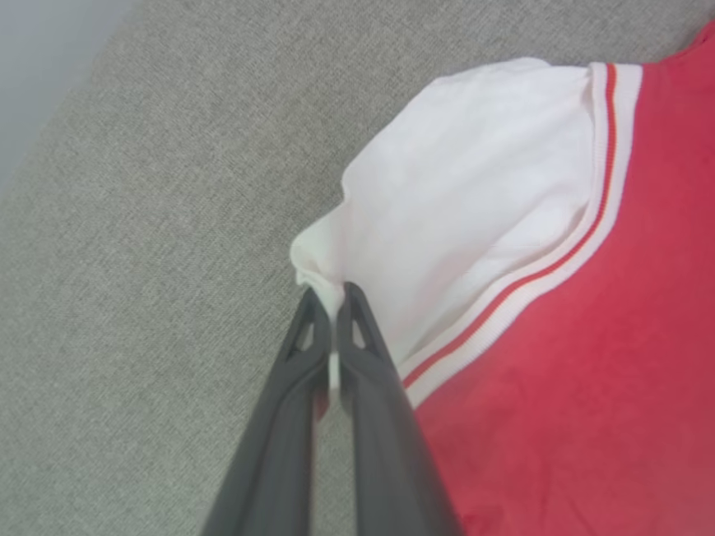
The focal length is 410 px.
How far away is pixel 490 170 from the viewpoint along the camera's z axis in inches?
6.08

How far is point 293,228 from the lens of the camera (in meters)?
0.169

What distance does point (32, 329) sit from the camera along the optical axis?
19.1 cm

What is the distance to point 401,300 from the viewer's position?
0.515 feet

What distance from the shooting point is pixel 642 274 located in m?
0.153

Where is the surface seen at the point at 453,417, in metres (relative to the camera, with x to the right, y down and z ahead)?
(0.038, 0.059, 0.159)

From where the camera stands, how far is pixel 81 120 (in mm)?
196

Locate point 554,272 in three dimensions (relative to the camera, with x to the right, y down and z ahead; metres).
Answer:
(0.076, 0.002, 0.155)

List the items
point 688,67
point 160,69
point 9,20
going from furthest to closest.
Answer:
point 9,20 > point 160,69 > point 688,67

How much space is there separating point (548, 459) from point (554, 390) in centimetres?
2.7

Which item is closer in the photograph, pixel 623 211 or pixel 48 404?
pixel 623 211

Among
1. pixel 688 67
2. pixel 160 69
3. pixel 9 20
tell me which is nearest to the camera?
pixel 688 67

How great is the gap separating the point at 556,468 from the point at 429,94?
0.156m

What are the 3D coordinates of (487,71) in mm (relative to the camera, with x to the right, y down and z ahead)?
(51, -77, 158)

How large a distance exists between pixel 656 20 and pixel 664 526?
19.4 centimetres

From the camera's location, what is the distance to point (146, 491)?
177mm

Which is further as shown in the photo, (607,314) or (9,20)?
(9,20)

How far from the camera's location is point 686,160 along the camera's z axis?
14.9cm

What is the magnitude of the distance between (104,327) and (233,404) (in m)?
0.071

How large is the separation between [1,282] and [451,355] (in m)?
0.222

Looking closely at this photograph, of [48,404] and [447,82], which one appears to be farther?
[48,404]

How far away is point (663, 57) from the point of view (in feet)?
0.493

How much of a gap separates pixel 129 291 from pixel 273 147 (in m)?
0.092
